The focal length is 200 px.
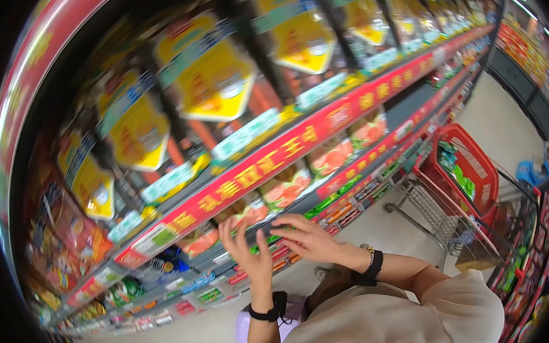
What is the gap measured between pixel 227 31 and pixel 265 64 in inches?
2.29

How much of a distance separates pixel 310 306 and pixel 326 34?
60.3cm

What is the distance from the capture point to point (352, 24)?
19.1cm

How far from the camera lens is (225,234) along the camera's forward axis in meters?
0.37

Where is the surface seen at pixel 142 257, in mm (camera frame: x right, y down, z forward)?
(-211, 137, 235)

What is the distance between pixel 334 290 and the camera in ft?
1.40

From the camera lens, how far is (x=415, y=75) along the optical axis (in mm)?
260

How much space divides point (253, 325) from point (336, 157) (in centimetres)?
43.7

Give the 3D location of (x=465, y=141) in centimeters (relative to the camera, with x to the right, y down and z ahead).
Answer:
(93.1, -13.8, 60.0)

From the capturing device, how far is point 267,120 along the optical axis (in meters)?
0.21

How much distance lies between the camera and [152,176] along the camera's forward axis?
204 millimetres

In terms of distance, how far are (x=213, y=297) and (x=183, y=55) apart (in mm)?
1025

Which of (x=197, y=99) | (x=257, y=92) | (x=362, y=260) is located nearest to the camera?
(x=197, y=99)

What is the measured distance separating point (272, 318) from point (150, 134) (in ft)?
1.37

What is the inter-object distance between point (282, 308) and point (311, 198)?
0.29 metres

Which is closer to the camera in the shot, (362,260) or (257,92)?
(257,92)

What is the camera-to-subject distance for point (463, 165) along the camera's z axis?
0.66 metres

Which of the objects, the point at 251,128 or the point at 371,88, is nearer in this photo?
the point at 251,128

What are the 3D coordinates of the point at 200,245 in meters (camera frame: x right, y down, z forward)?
(-0.175, 0.175, 0.412)

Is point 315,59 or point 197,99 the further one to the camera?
point 315,59

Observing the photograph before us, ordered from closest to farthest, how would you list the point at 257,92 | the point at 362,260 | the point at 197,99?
the point at 197,99
the point at 257,92
the point at 362,260

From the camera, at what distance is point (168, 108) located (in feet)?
0.60

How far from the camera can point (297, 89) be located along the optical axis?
0.21 meters
